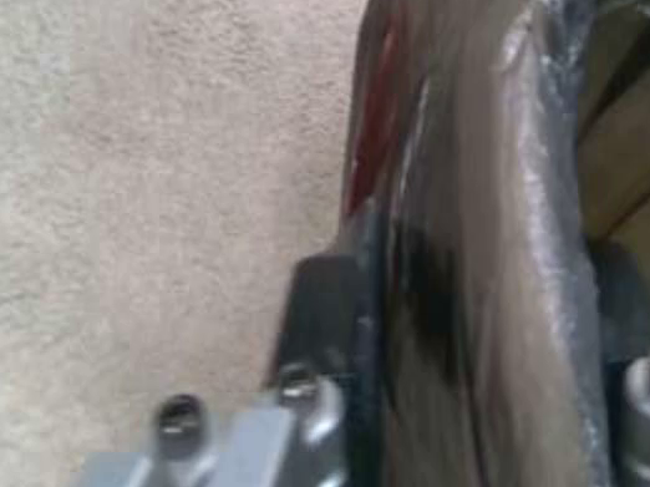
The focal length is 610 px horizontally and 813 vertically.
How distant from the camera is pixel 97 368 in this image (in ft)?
0.87

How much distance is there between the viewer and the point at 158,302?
0.28 m

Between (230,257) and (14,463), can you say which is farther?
(230,257)

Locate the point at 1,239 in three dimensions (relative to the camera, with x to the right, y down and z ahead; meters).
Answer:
(-0.131, -0.001, 0.264)

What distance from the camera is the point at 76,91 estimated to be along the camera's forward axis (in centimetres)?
29.0

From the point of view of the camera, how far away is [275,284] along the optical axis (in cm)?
30.2

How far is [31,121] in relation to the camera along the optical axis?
0.917ft

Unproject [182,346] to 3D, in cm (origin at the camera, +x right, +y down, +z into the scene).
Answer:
(-6.2, 3.4, 27.9)

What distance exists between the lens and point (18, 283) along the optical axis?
26.2 cm

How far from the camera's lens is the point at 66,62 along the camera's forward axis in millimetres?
292

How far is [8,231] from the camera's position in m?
0.27

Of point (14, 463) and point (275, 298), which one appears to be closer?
point (14, 463)

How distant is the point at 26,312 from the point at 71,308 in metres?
0.02

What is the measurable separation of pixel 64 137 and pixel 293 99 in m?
0.11

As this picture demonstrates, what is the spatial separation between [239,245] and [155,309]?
0.04 metres

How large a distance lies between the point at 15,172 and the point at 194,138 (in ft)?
0.25
